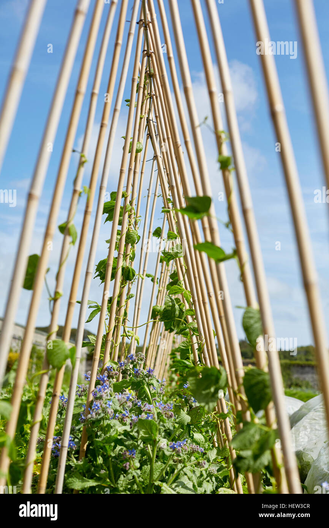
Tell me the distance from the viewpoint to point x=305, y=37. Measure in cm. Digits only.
124

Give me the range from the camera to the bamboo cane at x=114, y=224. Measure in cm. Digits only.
221

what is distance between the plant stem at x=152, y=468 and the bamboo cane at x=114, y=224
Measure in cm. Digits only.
98

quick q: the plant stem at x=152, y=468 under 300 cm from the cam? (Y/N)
Y

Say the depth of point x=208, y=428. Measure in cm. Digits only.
247

